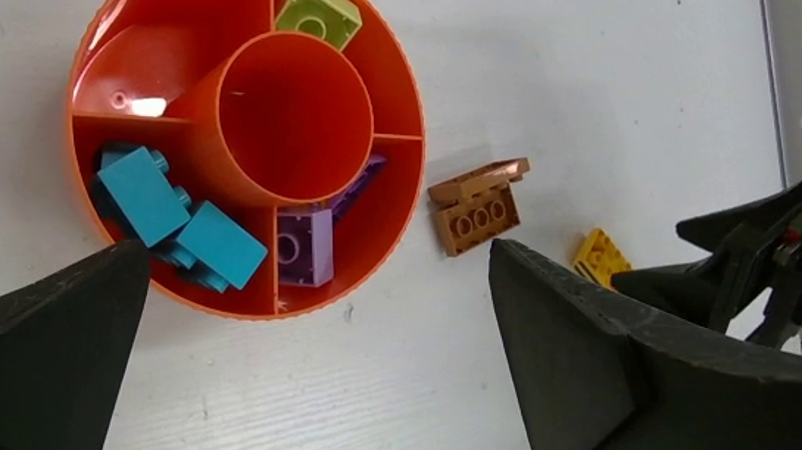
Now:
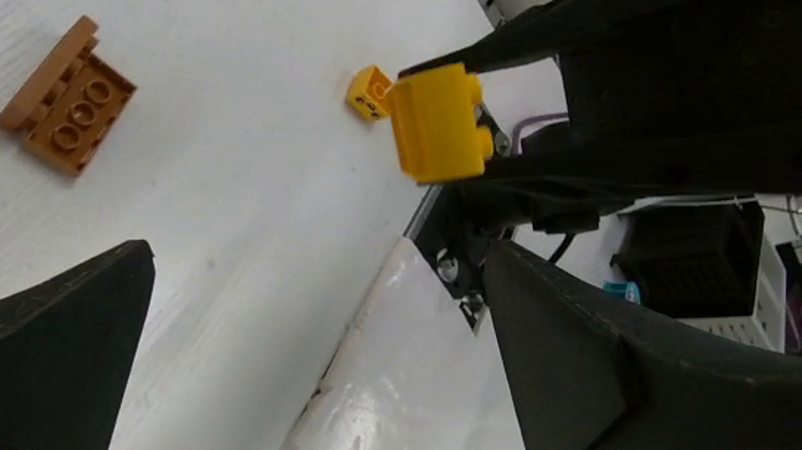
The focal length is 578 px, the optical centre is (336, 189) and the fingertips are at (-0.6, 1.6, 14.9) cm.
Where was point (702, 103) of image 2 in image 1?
out of view
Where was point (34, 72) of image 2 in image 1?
[473, 172]
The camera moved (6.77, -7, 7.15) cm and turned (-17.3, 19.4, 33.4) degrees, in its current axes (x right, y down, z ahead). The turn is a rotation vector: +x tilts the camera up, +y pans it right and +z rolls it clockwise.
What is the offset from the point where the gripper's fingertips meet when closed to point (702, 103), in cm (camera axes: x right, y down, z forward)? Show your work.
Match in image 1: out of view, so can't triangulate
Estimated depth ≈ 18.6 cm
Right of the camera = (x - centre x) × depth / focal length = (702 - 336) × 18.6 / 578 = 11.8 cm
Down from the camera = (y - centre y) × depth / focal length = (103 - 189) × 18.6 / 578 = -2.8 cm
Offset = (right, down, depth) - fingertips = (11.8, -2.8, 18.6) - (-0.6, 1.6, 14.9) = (12.4, -4.4, 3.7) cm
Between the fingers? no
